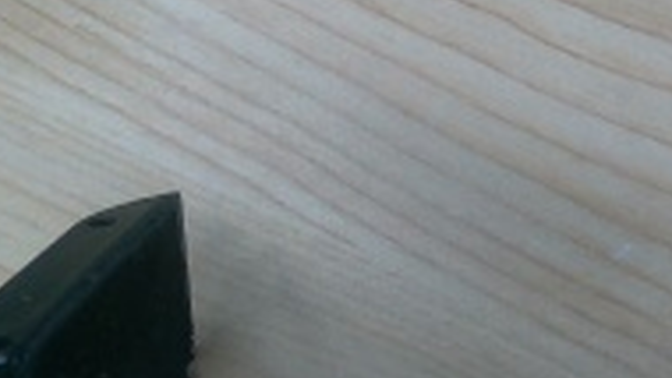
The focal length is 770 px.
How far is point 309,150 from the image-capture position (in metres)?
0.12

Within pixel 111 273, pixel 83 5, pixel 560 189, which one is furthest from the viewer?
pixel 83 5

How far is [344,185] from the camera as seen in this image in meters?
0.12

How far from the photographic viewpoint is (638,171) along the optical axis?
111mm

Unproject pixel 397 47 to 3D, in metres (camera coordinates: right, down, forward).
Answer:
(0.010, -0.023, 0.126)

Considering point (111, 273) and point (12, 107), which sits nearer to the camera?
point (111, 273)

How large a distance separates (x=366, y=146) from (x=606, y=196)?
0.04 meters

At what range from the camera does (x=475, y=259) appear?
0.11 m

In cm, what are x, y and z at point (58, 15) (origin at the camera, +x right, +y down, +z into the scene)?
(-4.6, -2.9, 13.6)

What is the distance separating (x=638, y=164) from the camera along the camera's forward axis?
0.365 ft

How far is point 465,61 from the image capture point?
0.404 ft

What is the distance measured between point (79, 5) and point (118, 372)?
8.1cm

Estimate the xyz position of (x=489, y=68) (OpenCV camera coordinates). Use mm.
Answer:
(25, -19, 122)

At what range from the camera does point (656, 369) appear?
97 mm

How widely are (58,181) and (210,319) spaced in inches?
1.31

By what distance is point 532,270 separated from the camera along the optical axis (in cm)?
10.5

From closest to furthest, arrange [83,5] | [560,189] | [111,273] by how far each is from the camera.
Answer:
[111,273] → [560,189] → [83,5]

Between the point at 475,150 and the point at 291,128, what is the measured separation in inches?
1.12

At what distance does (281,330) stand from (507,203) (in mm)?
37

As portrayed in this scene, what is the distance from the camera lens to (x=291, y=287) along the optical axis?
108 mm

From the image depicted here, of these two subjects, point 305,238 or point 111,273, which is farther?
point 305,238

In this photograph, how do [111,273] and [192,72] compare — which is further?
[192,72]

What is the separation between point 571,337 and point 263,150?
0.05 metres
